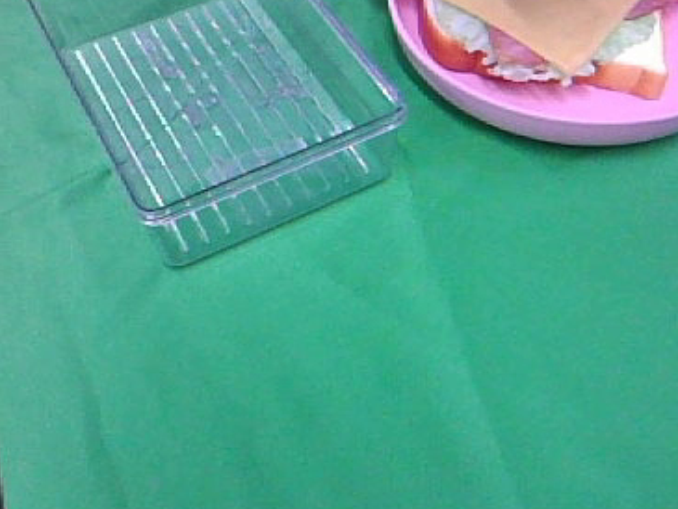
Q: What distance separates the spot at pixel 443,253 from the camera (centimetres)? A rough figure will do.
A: 43 cm
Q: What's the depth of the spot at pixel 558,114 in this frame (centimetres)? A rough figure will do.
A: 47 cm
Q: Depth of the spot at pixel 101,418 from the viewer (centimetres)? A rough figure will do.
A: 39 cm
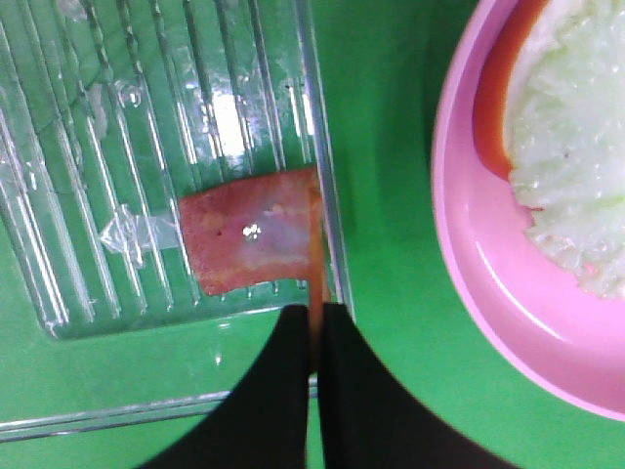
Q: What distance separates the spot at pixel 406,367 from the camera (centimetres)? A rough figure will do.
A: 21 cm
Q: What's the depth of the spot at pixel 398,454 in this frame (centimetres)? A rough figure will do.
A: 6 cm
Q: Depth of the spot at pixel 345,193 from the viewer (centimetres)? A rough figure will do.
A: 19 cm
